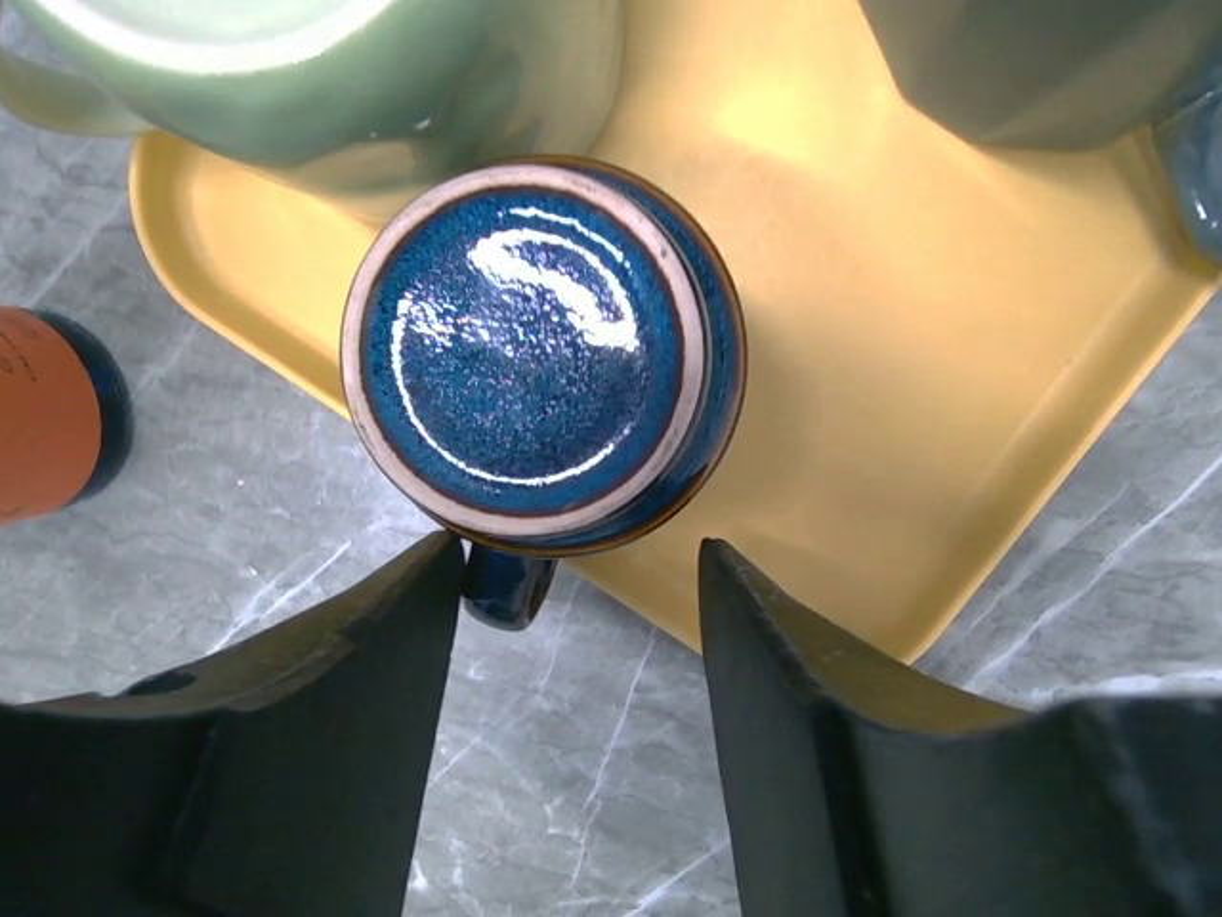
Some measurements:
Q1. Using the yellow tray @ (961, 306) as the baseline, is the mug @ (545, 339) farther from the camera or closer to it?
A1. Closer.

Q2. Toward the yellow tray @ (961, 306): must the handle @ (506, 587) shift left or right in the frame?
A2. Right.

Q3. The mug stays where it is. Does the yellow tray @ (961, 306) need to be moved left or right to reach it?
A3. Left.

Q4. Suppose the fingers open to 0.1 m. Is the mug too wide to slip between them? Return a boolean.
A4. False

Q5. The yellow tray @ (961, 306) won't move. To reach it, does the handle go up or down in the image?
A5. Up.

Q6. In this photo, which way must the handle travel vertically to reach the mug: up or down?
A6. Up.

